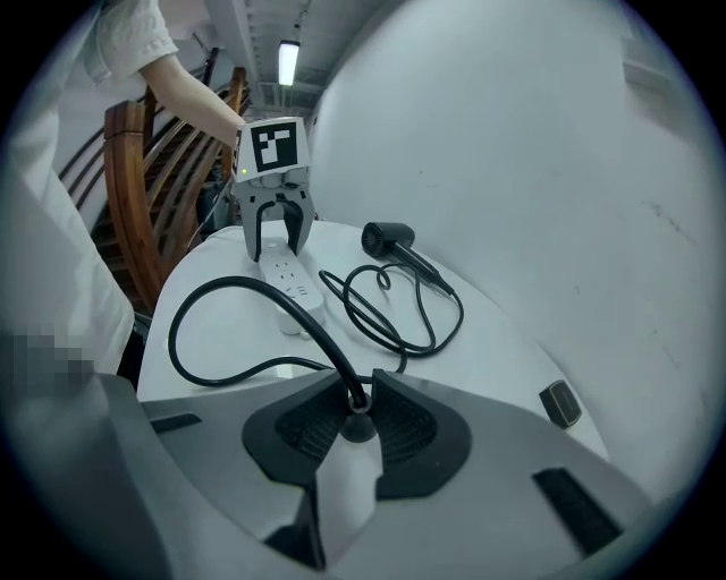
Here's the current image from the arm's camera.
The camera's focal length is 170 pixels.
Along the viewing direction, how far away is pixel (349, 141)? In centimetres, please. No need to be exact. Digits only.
99
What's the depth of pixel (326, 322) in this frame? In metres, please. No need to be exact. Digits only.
0.20
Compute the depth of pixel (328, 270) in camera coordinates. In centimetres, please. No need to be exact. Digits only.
29
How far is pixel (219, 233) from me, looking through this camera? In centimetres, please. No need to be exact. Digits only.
33
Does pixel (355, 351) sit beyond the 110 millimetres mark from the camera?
Yes
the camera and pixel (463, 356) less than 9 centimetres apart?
No
